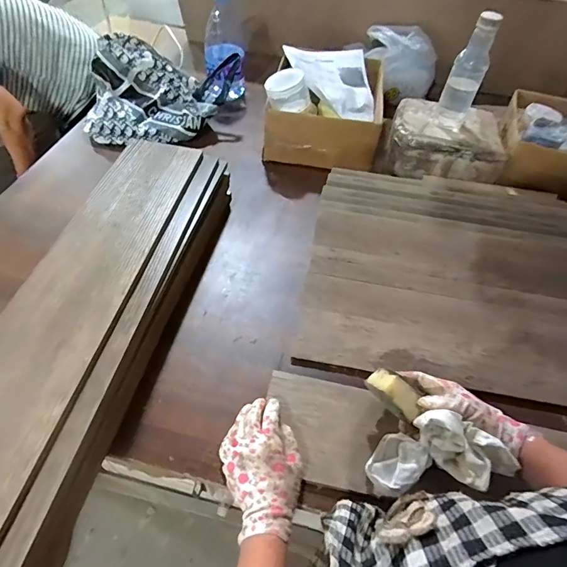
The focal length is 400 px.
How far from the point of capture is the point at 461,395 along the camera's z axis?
490 mm

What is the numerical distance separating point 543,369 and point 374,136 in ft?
1.654

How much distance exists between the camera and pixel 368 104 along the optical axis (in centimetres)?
92.3

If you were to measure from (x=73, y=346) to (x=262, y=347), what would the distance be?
26.3 cm

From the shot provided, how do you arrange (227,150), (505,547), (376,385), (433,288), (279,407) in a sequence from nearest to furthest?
(505,547) < (376,385) < (279,407) < (433,288) < (227,150)

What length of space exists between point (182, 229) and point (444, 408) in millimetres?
455

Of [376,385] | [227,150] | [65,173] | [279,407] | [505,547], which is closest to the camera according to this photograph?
[505,547]

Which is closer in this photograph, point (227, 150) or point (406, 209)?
point (406, 209)

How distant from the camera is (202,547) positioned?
1.206 m

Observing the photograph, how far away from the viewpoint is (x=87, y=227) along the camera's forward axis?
1.945ft

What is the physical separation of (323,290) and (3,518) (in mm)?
461

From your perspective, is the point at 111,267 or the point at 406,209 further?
the point at 406,209

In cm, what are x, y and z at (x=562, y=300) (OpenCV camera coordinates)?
(44.2, 2.6, 63.3)

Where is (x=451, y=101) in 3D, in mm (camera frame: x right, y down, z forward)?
(348, -378, 830)

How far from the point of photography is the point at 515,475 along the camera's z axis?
0.466 metres

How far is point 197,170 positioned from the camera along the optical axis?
2.349 ft

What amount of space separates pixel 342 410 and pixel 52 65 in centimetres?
128.6

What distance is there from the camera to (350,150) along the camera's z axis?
824 millimetres

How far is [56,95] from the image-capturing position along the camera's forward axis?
121.6 centimetres

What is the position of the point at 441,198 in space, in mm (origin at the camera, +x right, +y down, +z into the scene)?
(284, -153, 717)

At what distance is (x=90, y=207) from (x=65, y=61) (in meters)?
0.867

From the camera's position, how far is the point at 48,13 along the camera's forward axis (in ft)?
3.730

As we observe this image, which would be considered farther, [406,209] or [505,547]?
[406,209]
